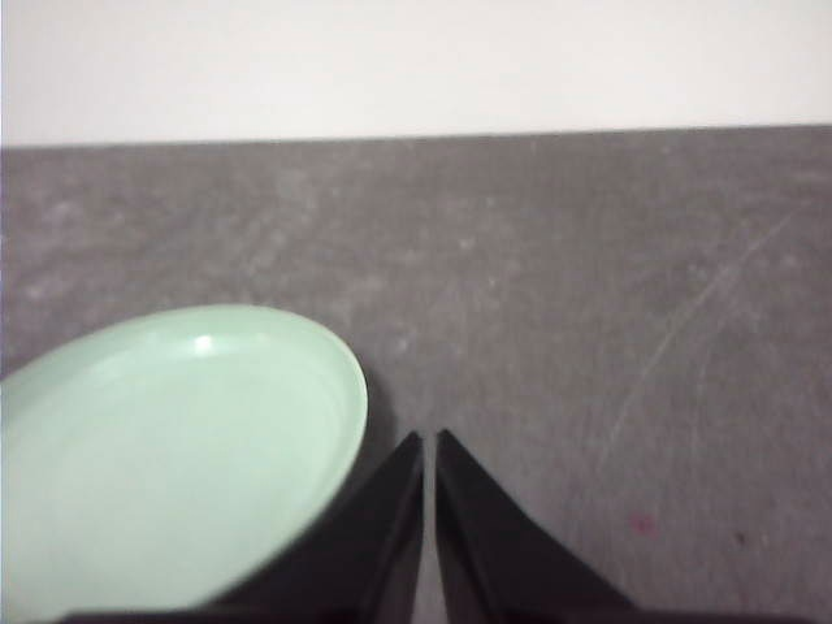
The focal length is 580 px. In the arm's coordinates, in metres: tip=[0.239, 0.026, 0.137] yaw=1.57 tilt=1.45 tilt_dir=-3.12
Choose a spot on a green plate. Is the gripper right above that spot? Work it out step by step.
Green plate: at (169, 456)
Spot straight below the gripper: below the picture
Error right in the picture ≈ -0.143 m
Error up in the picture ≈ 0.130 m
Picture right, in the arm's axes = (cos(yaw), sin(yaw)) = (cos(1.57), sin(1.57)) = (0.001, 1.000)
Picture up, in the arm's axes = (-sin(yaw), cos(yaw)) = (-1.000, 0.001)
Move = error right × picture right + error up × picture up = -0.143 × (0.001, 1.000) + 0.130 × (-1.000, 0.001) = (-0.130, -0.143) m
Goal = tip + move = (0.239, 0.026) + (-0.130, -0.143) = (0.109, -0.117) m
Length of the move = √((-0.130)² + (-0.143)²) = 0.193 m
Lined up (within 0.02 m)? 0.193 ≥ 0.02, so no
